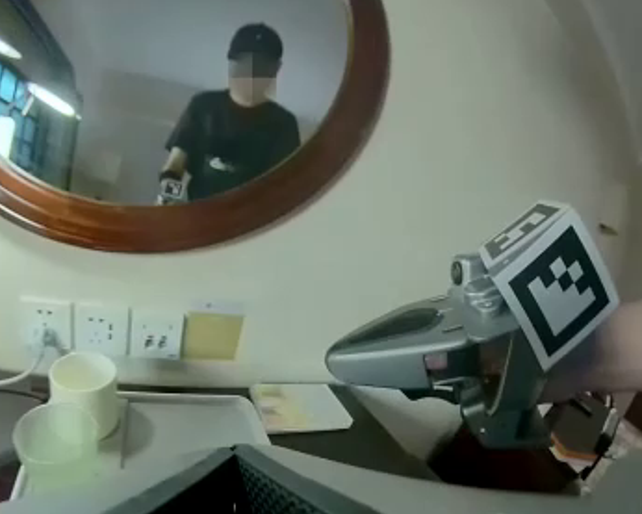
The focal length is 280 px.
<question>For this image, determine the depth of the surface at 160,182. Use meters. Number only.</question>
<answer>0.358</answer>
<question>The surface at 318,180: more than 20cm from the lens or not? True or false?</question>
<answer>True.</answer>
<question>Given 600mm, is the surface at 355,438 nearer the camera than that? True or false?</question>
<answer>True.</answer>
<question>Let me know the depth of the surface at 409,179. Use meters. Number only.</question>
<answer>0.608</answer>
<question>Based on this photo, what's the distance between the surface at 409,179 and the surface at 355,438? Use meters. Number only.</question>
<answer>0.519</answer>
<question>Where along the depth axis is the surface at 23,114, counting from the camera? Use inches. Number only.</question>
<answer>9.4</answer>
